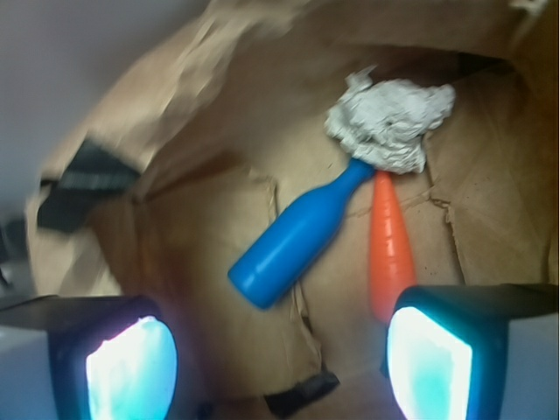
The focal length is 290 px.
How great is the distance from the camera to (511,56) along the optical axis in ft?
0.394

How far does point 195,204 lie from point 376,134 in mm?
125

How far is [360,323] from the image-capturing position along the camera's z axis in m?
0.185

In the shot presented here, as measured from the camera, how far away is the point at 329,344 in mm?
187

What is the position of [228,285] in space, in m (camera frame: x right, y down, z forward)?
(-0.026, 0.049, 0.198)

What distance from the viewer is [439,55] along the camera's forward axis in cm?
16.6

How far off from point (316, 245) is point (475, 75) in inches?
5.69

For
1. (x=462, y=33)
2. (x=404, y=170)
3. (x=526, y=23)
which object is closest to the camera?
(x=526, y=23)

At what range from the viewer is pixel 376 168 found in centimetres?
16.8

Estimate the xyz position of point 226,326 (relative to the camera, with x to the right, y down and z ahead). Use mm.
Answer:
(-27, 77, 197)

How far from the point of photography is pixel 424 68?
0.556 feet

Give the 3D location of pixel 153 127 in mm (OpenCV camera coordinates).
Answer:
(-46, -36, 117)

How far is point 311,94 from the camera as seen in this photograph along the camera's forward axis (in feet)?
0.605

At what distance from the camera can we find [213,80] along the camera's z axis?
11.8 centimetres

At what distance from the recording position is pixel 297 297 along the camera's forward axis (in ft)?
0.609

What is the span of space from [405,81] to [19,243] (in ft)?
0.982

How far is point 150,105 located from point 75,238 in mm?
59

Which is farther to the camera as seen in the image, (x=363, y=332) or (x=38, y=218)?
(x=363, y=332)

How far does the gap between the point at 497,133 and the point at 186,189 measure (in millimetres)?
207

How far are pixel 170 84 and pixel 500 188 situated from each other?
200 millimetres

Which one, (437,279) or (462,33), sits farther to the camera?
(437,279)

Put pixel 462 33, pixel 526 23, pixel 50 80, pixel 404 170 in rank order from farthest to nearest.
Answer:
pixel 50 80 > pixel 404 170 > pixel 462 33 > pixel 526 23

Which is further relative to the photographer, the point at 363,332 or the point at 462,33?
the point at 363,332
